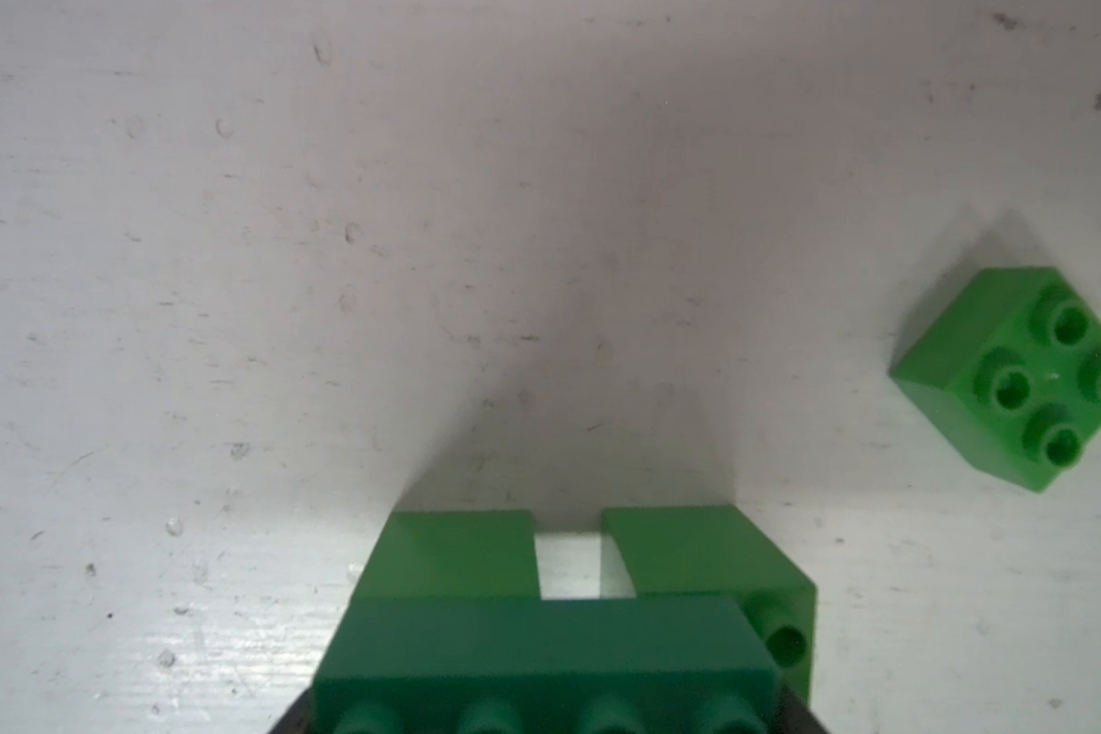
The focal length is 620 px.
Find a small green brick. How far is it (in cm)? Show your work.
Pixel: (683, 551)
Endpoints: (602, 514), (813, 627)
Size in the image = sqrt((813 - 602)^2 + (627 - 514)^2) = 239 px
Actual size: about 4.6 cm
Distance from the camera = focal length * actual size / size in the image = 620 * 4.6 / 239 = 11.9 cm
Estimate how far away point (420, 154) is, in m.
0.128
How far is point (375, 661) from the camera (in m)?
0.083
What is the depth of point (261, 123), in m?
0.124
